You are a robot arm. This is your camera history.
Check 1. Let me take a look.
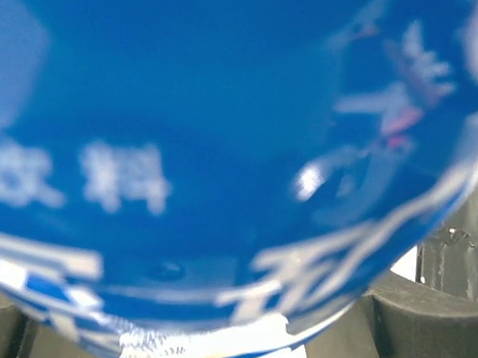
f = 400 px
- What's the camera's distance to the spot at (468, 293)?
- 320 millimetres.
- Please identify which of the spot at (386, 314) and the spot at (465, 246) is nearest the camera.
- The spot at (386, 314).
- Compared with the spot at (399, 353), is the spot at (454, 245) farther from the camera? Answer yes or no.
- Yes.
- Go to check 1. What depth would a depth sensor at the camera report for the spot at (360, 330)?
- 79 millimetres, roughly.
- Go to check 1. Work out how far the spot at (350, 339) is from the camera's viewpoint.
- Estimated at 84 millimetres.
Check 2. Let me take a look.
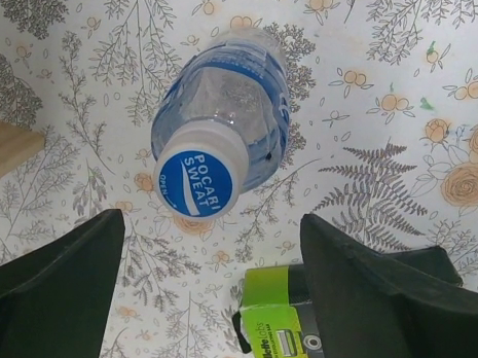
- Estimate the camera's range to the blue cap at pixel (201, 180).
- That's 147 millimetres.
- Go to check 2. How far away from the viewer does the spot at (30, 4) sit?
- Somewhere near 315 millimetres.
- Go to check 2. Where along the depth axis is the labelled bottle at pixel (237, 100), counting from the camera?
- About 169 millimetres.
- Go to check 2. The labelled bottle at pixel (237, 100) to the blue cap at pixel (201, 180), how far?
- I'd say 42 millimetres.
